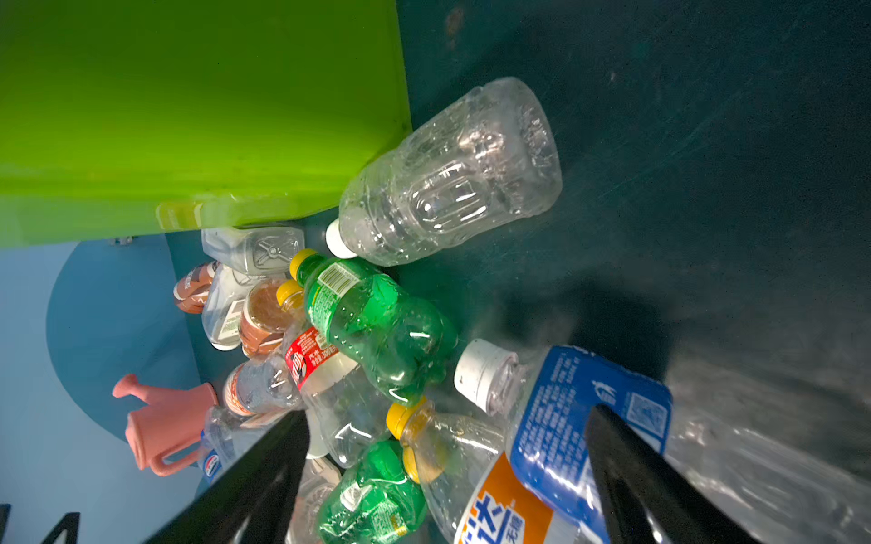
The width across the green bottle located at 382,325 works out to 0.057m.
